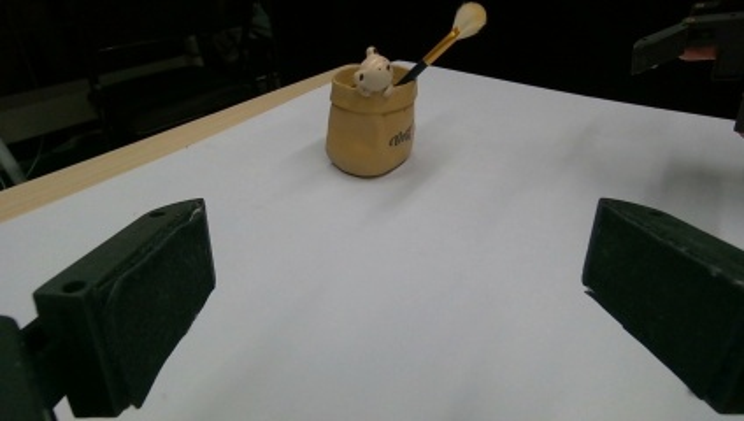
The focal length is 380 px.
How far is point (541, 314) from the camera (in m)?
0.22
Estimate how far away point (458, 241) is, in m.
0.27
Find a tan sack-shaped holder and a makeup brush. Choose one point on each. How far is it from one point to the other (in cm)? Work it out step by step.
Tan sack-shaped holder: pixel (371, 120), depth ≈ 30.9 cm
Makeup brush: pixel (469, 27), depth ≈ 27.8 cm
Offset across the image ≈ 9.5 cm
Depth offset = 30.9 - 27.8 = 3.1 cm
Distance = √(offset across the image² + depth offset²) = √(9.5² + 3.1²) = 10.0 cm
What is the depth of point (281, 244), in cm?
26.8
